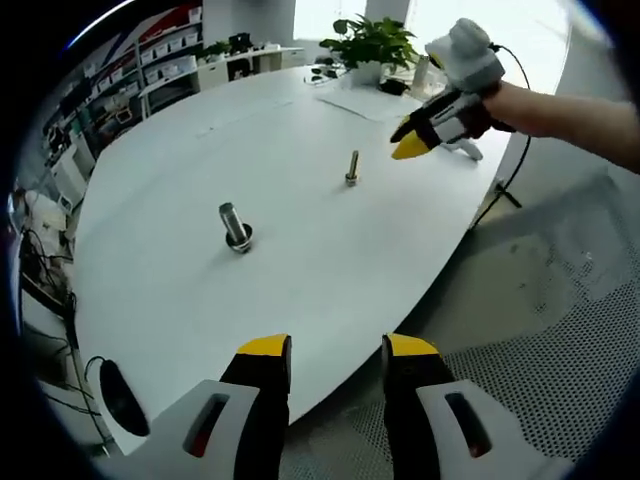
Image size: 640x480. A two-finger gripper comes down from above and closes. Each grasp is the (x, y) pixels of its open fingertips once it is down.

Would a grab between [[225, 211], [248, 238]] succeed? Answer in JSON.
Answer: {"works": true}

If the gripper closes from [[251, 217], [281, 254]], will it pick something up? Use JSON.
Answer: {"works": false, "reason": "slips"}

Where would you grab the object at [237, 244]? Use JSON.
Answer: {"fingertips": [[216, 216], [253, 237]]}

